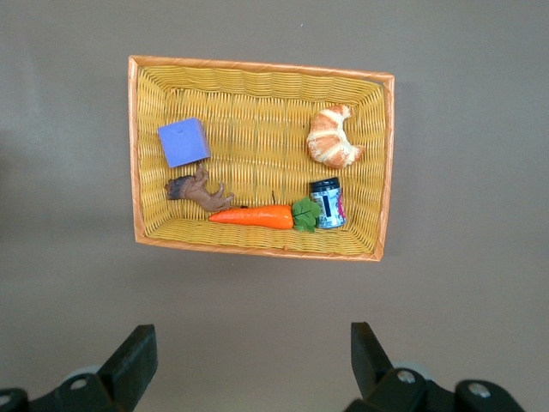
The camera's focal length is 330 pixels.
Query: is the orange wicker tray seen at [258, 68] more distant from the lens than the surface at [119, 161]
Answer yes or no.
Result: no
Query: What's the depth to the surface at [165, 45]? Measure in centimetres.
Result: The camera is 54.3 cm from the surface at [165, 45].
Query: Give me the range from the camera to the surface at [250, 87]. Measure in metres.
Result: I'd estimate 0.525 m.
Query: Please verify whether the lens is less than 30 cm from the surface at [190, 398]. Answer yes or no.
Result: no
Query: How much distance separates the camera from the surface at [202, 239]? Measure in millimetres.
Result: Looks like 528 mm.
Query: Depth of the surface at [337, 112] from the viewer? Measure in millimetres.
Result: I'd say 518 mm.
